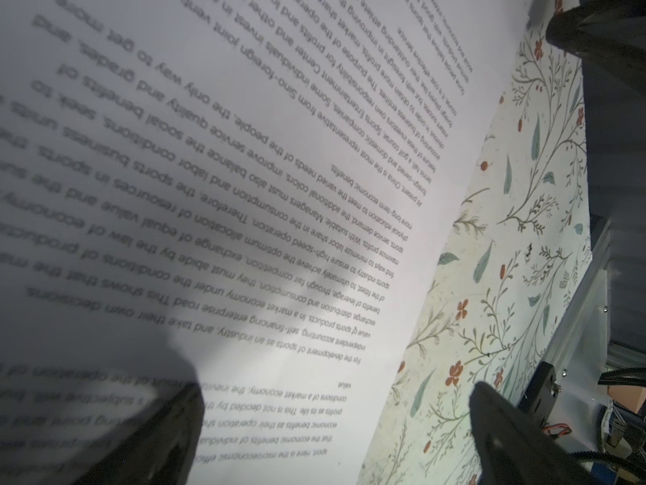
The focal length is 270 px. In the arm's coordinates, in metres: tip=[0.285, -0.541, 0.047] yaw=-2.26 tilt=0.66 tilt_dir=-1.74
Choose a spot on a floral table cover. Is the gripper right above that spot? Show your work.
Floral table cover: pixel (517, 253)
Spot straight below the gripper: (295, 359)
Gap right in the picture ~ 0.198 m
Gap up in the picture ~ 0.023 m
Picture right, in the arm's axes = (cos(yaw), sin(yaw)) = (cos(-2.26), sin(-2.26)) = (-0.636, -0.772)
Picture up, in the arm's axes = (-sin(yaw), cos(yaw)) = (0.772, -0.636)
Move = gap right * picture right + gap up * picture up = 0.198 * (-0.636, -0.772) + 0.023 * (0.772, -0.636) = (-0.108, -0.167) m
Goal = tip + move = (0.285, -0.541) + (-0.108, -0.167) = (0.177, -0.708) m
Distance to move = sqrt((-0.108)**2 + (-0.167)**2) = 0.199 m
Lined up (within 0.02 m)? 0.199 >= 0.02, so no
